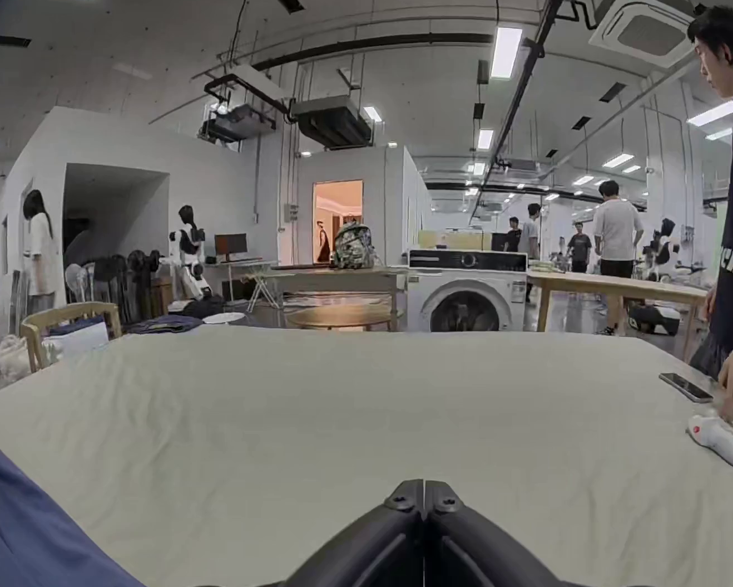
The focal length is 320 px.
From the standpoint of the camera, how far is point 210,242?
5.361m

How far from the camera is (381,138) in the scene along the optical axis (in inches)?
308.42

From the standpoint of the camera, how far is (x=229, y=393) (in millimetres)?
598

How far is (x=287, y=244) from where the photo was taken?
6.518 metres

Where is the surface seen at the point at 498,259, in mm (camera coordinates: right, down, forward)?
(615, -176, 1410)

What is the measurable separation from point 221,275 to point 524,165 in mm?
7441

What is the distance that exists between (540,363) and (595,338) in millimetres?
387

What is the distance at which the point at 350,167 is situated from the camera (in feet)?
21.093

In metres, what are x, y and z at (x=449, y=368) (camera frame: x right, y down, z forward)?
(0.188, 0.171, 0.690)

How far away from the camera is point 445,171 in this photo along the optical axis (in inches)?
311.21

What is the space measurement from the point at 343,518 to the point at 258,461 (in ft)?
0.528

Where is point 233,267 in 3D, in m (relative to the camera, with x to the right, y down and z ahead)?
(-2.378, -0.522, 5.432)

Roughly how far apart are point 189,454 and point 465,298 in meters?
1.370

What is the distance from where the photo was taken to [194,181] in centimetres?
496.7

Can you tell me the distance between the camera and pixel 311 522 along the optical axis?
27.4 cm

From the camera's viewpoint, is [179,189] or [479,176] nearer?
[179,189]

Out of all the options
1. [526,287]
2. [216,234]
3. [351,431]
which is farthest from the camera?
[216,234]

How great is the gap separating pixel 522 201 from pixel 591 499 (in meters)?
8.234

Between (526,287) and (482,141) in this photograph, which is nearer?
(526,287)

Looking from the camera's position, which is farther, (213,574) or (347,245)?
(347,245)

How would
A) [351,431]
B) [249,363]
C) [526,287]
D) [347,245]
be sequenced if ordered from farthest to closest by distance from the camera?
[347,245], [526,287], [249,363], [351,431]

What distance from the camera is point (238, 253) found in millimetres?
5850

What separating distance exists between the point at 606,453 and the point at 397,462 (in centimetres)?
30.3
